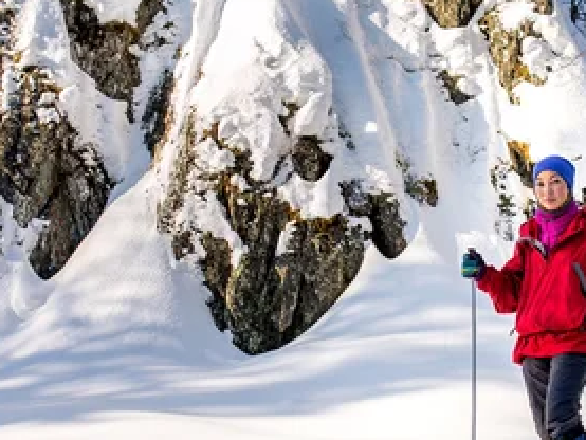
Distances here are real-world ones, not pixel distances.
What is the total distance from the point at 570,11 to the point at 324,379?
18.8m

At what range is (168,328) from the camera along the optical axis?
13.5 meters

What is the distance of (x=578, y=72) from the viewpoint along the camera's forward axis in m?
15.8

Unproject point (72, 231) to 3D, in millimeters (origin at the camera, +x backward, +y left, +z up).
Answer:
(-15137, 3822, -229)

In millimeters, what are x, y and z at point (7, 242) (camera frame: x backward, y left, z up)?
(-14773, 4797, -406)

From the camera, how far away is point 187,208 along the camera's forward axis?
14.7 metres

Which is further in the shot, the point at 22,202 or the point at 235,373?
the point at 22,202

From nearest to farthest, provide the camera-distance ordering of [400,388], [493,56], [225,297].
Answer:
[400,388], [225,297], [493,56]

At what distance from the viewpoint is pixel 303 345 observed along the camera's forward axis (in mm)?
12717

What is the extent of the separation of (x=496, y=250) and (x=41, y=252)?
26.0 ft

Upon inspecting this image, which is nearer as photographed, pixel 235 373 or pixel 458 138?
pixel 235 373

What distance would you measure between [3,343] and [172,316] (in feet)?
8.41

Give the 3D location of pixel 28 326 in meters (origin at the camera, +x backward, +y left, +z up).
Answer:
(-13.66, 4.15, -1.72)

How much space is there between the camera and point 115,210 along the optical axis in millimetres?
15287

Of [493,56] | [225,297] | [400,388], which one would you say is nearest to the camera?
[400,388]

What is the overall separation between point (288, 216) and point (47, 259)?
4.20 metres

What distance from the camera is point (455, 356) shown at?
1127cm

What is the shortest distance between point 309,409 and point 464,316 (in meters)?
3.29

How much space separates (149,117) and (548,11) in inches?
326

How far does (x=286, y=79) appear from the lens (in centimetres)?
1511

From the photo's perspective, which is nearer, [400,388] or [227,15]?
[400,388]

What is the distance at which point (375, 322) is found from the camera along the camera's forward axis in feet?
41.9

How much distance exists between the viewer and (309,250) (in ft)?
46.6
